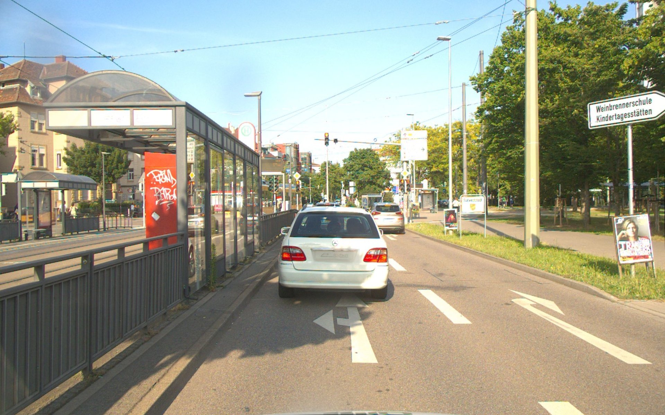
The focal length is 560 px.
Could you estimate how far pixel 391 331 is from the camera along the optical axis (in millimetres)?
6803

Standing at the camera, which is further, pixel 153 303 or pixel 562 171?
pixel 562 171

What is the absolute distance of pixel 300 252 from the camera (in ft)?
27.0

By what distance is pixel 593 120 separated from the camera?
11245mm

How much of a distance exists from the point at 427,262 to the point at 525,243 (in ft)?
15.1

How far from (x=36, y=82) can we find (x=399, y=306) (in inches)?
2654

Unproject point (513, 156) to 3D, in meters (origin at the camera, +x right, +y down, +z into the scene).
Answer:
(9.77, -2.51, 31.04)

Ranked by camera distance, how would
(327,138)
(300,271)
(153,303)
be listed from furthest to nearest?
(327,138), (300,271), (153,303)

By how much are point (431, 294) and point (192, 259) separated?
407cm

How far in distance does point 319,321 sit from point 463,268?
7.12 metres

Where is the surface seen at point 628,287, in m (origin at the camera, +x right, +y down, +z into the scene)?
(5.08, 1.40, 9.80)

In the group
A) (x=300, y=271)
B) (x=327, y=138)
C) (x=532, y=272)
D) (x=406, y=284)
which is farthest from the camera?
(x=327, y=138)

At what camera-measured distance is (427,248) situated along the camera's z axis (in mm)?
20035

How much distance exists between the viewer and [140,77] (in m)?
7.38

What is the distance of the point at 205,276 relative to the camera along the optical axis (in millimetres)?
8618

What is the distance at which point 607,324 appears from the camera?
7.36 metres

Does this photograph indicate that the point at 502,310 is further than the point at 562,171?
No

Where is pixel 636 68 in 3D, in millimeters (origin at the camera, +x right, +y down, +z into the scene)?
(10039, -4339, 18815)

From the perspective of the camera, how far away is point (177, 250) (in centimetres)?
689

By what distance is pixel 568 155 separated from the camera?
97.8 feet

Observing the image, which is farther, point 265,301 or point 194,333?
point 265,301

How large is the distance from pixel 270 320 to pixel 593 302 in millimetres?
5285

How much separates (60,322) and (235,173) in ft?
25.1
